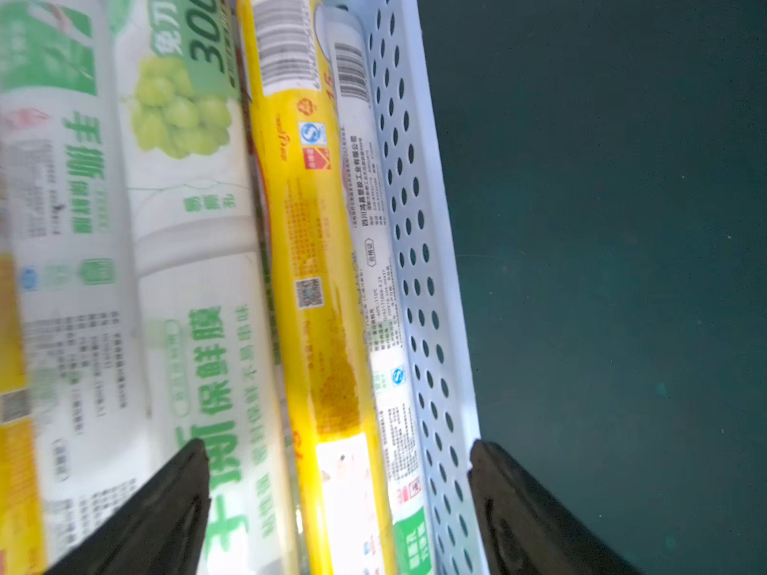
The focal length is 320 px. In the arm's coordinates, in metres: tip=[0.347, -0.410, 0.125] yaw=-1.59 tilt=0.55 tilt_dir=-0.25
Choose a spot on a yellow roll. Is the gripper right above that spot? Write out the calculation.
Yellow roll: pixel (292, 106)
Spot straight below the gripper: (333, 421)
Gap right in the image ~ -0.016 m
Gap up in the image ~ 0.120 m
Image right, in the arm's axes = (cos(yaw), sin(yaw)) = (cos(-1.59), sin(-1.59)) = (-0.019, -1.000)
Image up, in the arm's axes = (-sin(yaw), cos(yaw)) = (1.000, -0.019)
Move = gap right * image right + gap up * image up = -0.016 * (-0.019, -1.000) + 0.120 * (1.000, -0.019) = (0.120, 0.014) m
New position = tip + move = (0.347, -0.410) + (0.120, 0.014) = (0.467, -0.396) m
Length of the move = sqrt(0.120**2 + 0.014**2) = 0.121 m
Lined up (within 0.02 m)? 0.121 >= 0.02, so no
